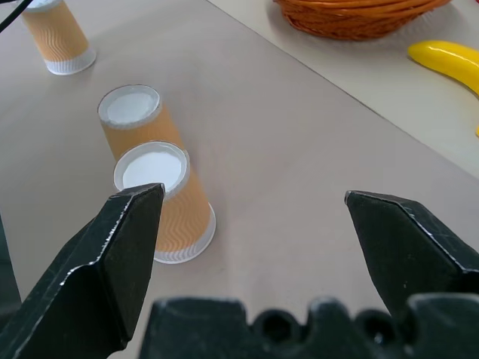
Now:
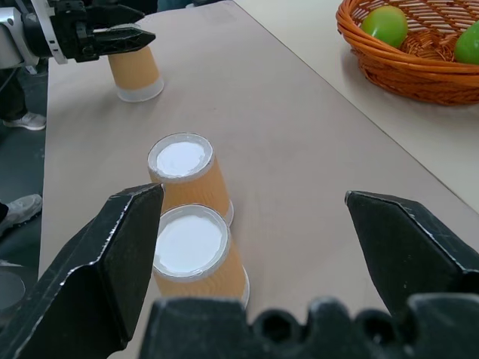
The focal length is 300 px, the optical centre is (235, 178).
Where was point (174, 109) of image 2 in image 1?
[112, 76]
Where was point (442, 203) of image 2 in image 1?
[365, 120]
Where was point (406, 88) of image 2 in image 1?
[326, 28]
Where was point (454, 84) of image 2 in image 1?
[363, 19]
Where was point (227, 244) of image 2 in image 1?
[187, 169]
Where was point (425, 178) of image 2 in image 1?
[350, 103]
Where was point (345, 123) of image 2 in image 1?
[277, 66]
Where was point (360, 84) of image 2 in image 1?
[286, 30]
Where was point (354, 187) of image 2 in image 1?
[292, 119]
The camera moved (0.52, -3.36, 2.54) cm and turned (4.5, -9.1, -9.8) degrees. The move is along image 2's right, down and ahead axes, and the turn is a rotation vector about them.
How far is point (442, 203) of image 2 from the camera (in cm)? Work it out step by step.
Same point in image 1: (365, 120)
Lens distortion: small
Corrected for the turn = (365, 120) rotated by (-4.5, 9.1, 9.8) degrees = (431, 169)
Shift in y = 169 - 203 = -34 px
Pixels from centre = 169 - 178 = -9 px
Depth = (focal length * move down - pixels from centre * move ahead) / shift = (300 * (-3.36) - (-9) * 2.54) / (-34) = (-1008 - (-22.86)) / (-34) = -985.14 / (-34) = 29.0 cm
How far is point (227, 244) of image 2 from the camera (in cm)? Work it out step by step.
Same point in image 1: (187, 169)
Lens distortion: small
Corrected for the turn = (187, 169) rotated by (-4.5, 9.1, 9.8) degrees = (235, 189)
Shift in y = 189 - 244 = -55 px
Pixels from centre = 189 - 178 = 11 px
Depth = (focal length * move down - pixels from centre * move ahead) / shift = (300 * (-3.36) - 11 * 2.54) / (-55) = (-1008 - 27.94) / (-55) = -1035.94 / (-55) = 18.8 cm
